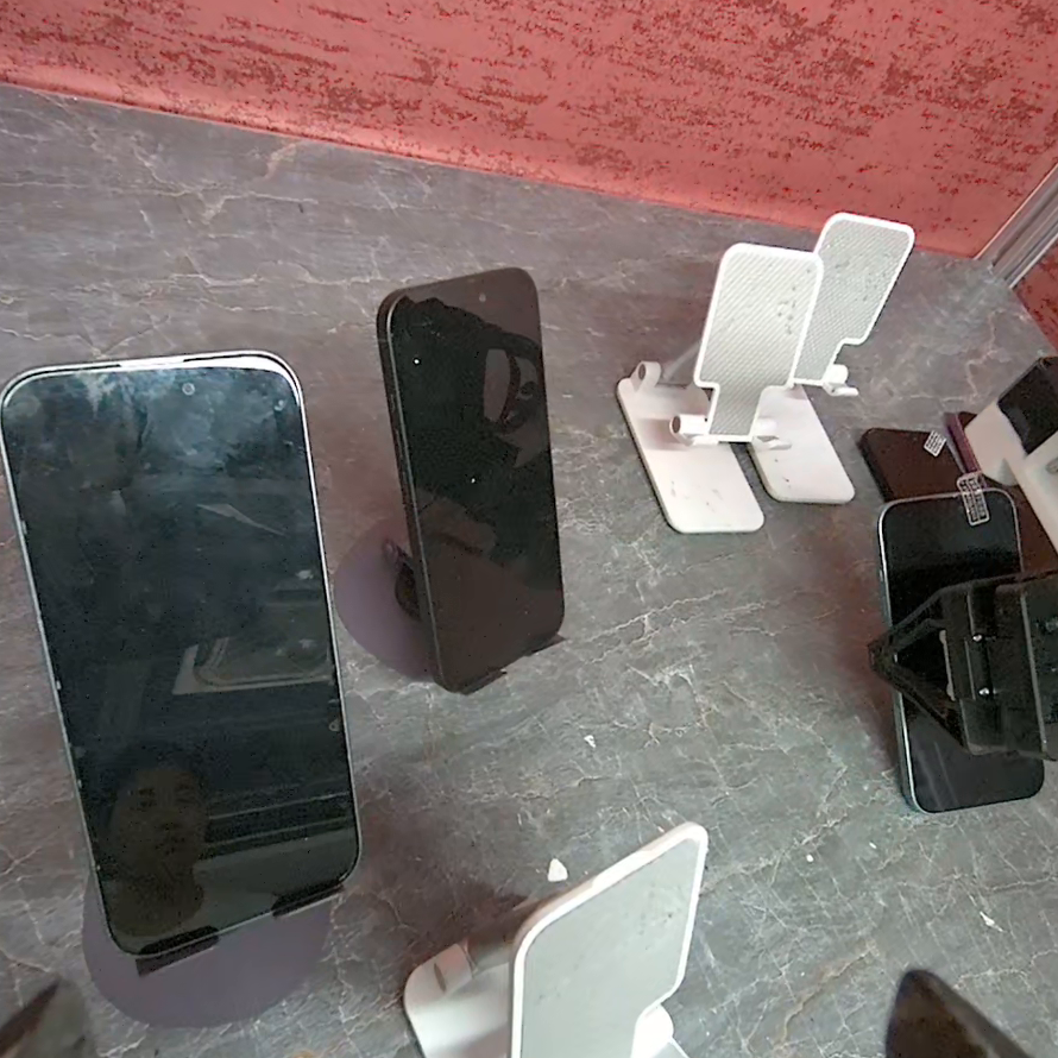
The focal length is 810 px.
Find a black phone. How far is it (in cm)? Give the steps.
Pixel: (463, 348)
Edge pixels: (452, 279), (504, 668)
Size in pixels = √((504 − 452)² + (668 − 279)²) = 392 px
Actual size ≈ 14.6 cm
Distance from the camera = focal length × actual size / size in pixels = 810 × 14.6 / 392 = 30.2 cm
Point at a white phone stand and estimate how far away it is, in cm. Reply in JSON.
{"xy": [541, 1022], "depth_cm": 20.7}
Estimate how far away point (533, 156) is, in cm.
63.1
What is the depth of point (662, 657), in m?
0.406
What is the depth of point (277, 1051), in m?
0.267
